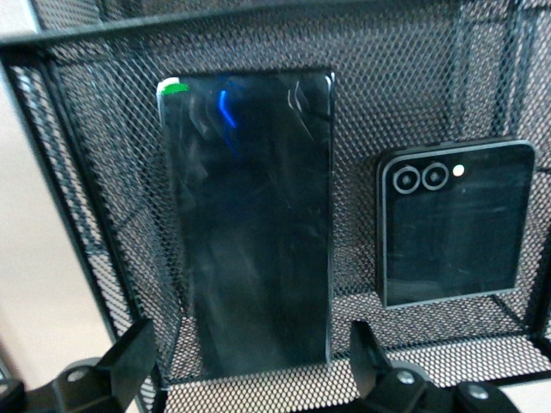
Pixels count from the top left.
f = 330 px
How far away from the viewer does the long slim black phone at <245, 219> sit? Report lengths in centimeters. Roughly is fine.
17 centimeters.

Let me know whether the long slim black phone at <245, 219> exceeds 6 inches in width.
No.

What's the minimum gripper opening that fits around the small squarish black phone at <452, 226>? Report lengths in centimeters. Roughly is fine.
7 centimeters.

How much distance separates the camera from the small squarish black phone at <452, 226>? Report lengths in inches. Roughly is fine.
6 inches.

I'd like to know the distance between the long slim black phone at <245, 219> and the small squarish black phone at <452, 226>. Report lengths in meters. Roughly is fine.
0.10 meters.

